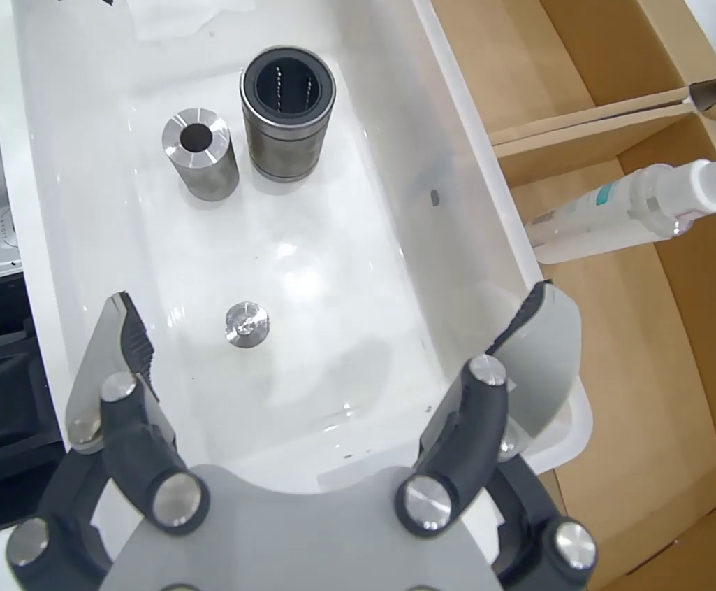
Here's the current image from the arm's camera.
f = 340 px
### Depth reading at the spot at pixel 559,176?
Options: 17.2 centimetres | 28.1 centimetres
28.1 centimetres

### Is the spot at pixel 403,51 nearer to the camera than the spot at pixel 367,353, or the other way round?
Options: the spot at pixel 367,353 | the spot at pixel 403,51
the spot at pixel 403,51

### What depth does the camera see the spot at pixel 469,68 at?
Options: 15.0 centimetres | 8.3 centimetres | 27.3 centimetres | 4.5 centimetres
27.3 centimetres

### Depth reading at the spot at pixel 603,568?
Options: 26.1 centimetres | 41.8 centimetres
26.1 centimetres

### What depth does the camera see the spot at pixel 293,243 at?
Options: 23.1 centimetres | 14.1 centimetres | 38.1 centimetres | 8.6 centimetres
23.1 centimetres

### Distance of the spot at pixel 367,353 relative to the spot at pixel 403,51?
Options: 9.5 centimetres | 18.6 centimetres
18.6 centimetres

